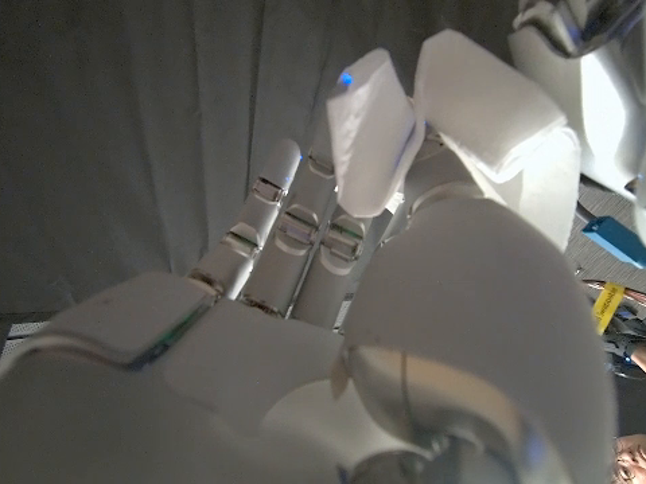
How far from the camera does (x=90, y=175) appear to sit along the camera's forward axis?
527 mm

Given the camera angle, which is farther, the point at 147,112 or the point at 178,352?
the point at 147,112

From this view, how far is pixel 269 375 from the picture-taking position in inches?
2.34

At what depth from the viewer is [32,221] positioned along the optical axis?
0.555 metres

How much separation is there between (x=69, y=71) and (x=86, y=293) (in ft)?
1.473

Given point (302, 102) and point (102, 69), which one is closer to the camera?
point (102, 69)

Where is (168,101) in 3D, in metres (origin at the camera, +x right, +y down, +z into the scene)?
(-0.244, -0.205, 0.488)

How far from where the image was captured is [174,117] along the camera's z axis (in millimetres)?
503

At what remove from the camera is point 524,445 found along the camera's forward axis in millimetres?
44

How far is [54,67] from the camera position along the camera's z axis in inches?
16.87

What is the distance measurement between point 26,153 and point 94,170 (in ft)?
0.285

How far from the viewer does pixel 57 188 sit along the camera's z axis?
20.81 inches

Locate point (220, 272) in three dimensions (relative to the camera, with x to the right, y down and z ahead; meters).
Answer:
(-0.038, 0.010, 0.110)

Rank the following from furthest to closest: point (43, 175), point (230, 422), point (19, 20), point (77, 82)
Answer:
point (43, 175) → point (77, 82) → point (19, 20) → point (230, 422)

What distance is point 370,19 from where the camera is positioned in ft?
1.610

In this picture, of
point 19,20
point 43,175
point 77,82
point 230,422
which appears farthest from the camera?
point 43,175

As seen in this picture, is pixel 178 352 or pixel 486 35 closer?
pixel 178 352

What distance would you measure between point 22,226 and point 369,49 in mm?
685

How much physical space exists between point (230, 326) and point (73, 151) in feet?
1.955

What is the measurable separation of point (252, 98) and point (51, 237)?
0.455 metres

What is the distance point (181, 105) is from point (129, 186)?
174 millimetres

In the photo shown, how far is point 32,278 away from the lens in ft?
2.066

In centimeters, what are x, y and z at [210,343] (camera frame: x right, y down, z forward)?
(-2.4, 2.0, 6.3)
